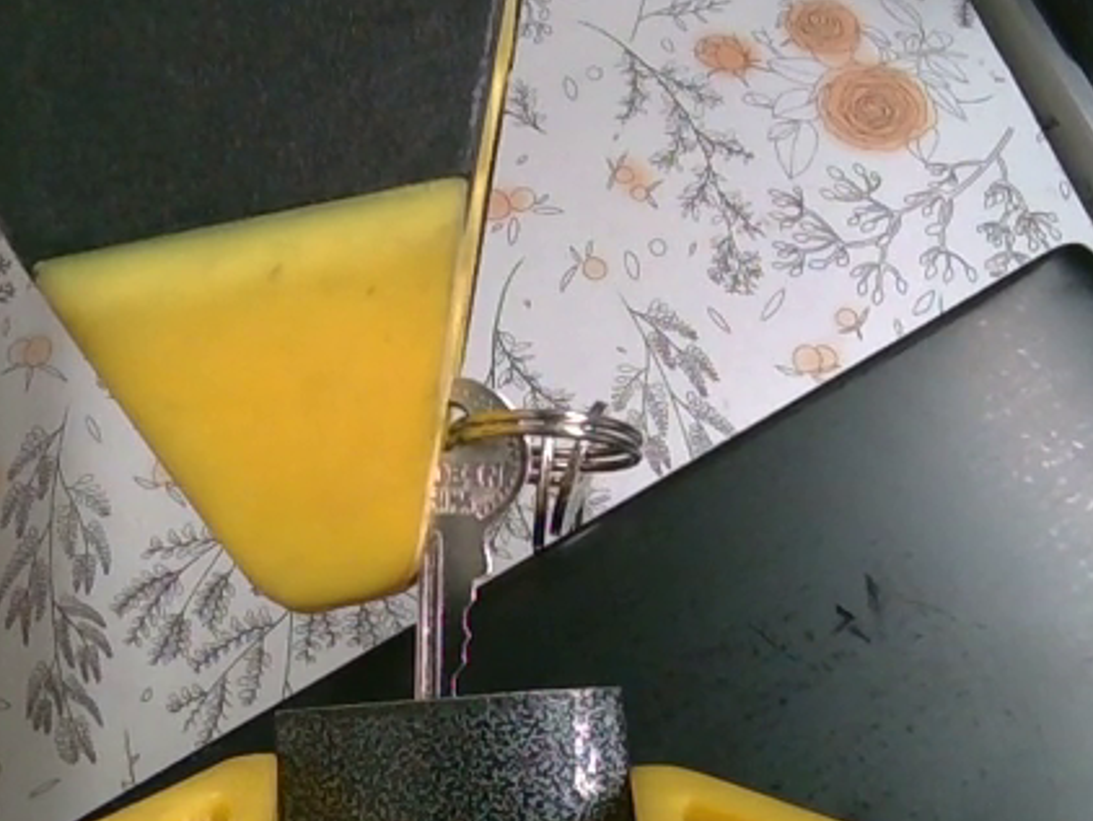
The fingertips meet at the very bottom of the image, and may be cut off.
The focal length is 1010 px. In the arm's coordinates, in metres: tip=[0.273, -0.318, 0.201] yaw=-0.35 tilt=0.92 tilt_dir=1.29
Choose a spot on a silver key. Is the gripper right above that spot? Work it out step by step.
Silver key: pixel (467, 519)
Spot straight below the gripper: (458, 811)
Offset right in the picture: about 0.002 m
Offset up in the picture: about 0.026 m
Picture right, in the arm's axes = (cos(yaw), sin(yaw)) = (cos(-0.35), sin(-0.35)) = (0.939, -0.343)
Picture up, in the arm's axes = (-sin(yaw), cos(yaw)) = (0.343, 0.939)
Move = offset right * picture right + offset up * picture up = 0.002 * (0.939, -0.343) + 0.026 * (0.343, 0.939) = (0.011, 0.024) m
Goal = tip + move = (0.273, -0.318) + (0.011, 0.024) = (0.284, -0.294) m
Length of the move = sqrt(0.011^2 + 0.024^2) = 0.026 m
Lined up (within 0.02 m)? 0.026 >= 0.02, so no
